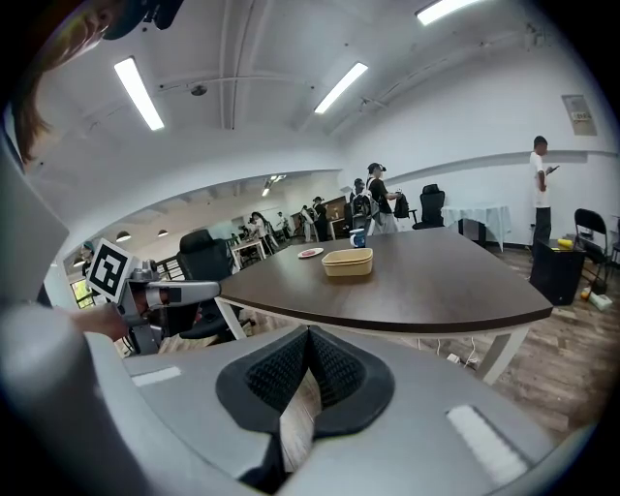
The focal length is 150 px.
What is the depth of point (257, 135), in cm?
267.6
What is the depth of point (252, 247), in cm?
432.4
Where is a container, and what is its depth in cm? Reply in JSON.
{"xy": [348, 263], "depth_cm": 46.0}
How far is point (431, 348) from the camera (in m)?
0.729
